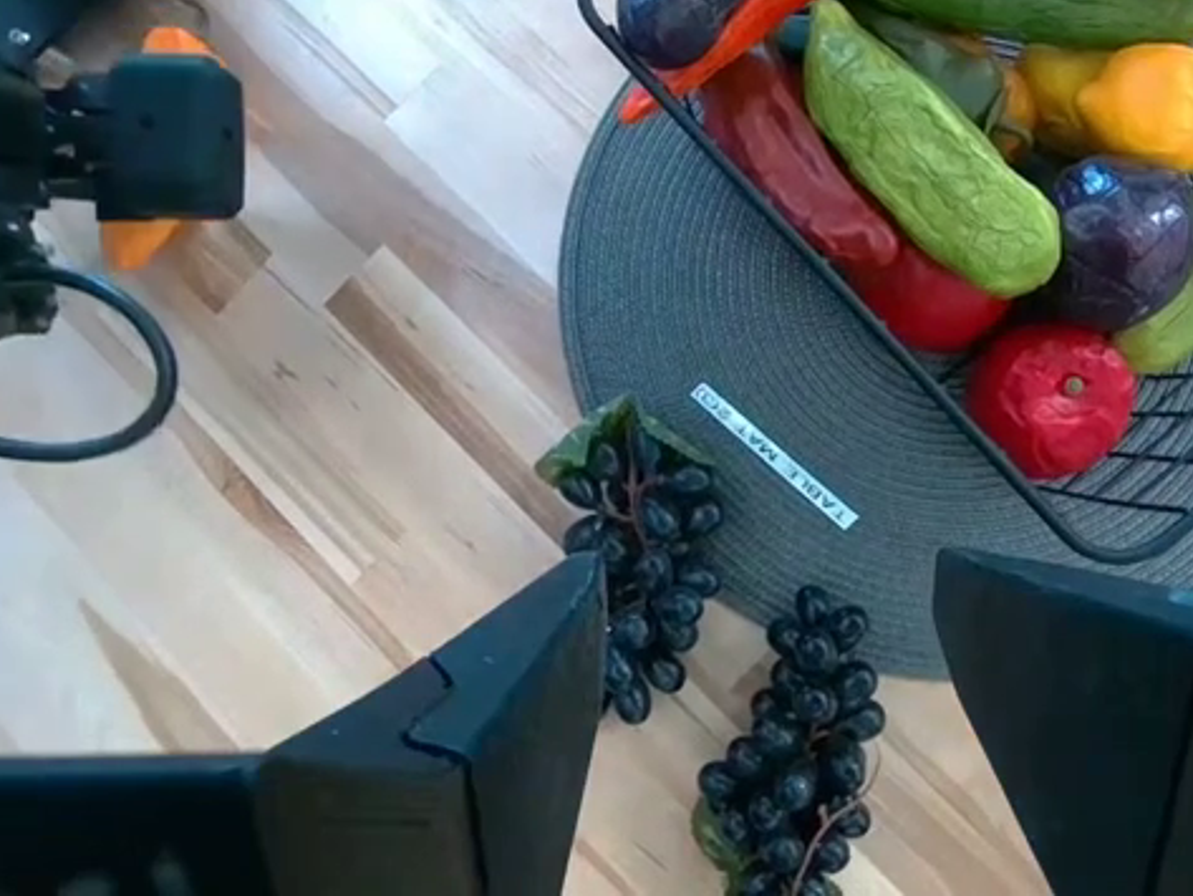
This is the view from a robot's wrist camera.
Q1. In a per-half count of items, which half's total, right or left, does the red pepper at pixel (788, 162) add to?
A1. right

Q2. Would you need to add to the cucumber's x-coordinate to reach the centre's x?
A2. no

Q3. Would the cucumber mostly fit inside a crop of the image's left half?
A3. no

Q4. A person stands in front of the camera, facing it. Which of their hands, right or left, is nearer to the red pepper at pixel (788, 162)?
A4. left

